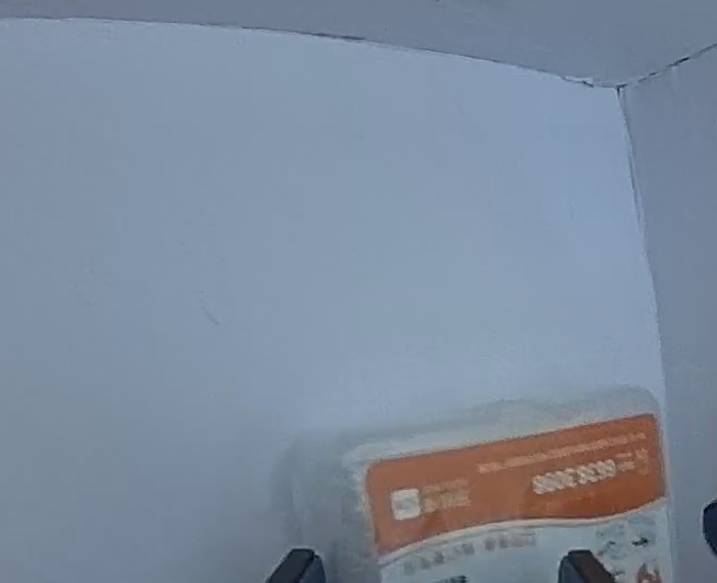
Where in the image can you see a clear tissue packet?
(516, 482)

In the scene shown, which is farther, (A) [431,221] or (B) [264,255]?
(A) [431,221]

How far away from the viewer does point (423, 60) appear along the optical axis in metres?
0.214

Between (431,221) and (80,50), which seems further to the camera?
(431,221)

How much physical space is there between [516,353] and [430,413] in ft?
0.102

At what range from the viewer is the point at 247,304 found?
183 mm

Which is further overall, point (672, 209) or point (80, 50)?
point (672, 209)

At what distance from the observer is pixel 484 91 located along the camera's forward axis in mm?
221

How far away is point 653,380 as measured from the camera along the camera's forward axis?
23.1 cm

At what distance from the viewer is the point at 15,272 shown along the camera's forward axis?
0.530 feet

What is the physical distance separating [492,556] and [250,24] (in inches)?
5.24

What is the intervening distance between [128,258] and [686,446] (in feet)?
0.535

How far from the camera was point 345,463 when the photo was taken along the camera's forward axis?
140 mm

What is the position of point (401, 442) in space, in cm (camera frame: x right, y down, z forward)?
(0.8, 2.7, 14.5)

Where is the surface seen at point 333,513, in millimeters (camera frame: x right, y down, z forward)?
(-5, 41, 148)

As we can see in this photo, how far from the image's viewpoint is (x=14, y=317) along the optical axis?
16.0 centimetres

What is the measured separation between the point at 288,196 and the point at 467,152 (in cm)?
5.3

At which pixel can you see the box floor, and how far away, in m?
[45,362], 0.161 m

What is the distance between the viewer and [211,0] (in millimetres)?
177
